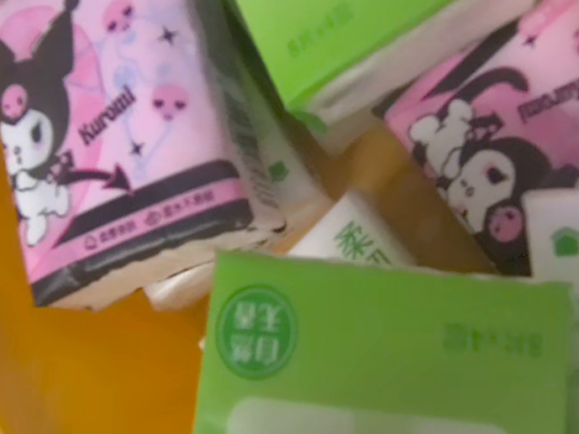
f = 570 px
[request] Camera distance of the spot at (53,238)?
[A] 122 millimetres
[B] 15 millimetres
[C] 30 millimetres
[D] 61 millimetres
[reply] [A]
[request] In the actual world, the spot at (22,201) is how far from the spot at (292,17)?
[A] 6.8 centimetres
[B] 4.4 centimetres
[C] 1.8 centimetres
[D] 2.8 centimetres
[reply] [A]
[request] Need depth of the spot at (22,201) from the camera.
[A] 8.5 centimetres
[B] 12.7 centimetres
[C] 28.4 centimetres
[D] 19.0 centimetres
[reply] [B]
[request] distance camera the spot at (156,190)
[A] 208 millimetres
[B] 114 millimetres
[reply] [B]
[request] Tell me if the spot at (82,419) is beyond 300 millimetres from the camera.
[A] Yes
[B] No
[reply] [B]
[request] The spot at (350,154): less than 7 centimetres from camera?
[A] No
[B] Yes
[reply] [A]
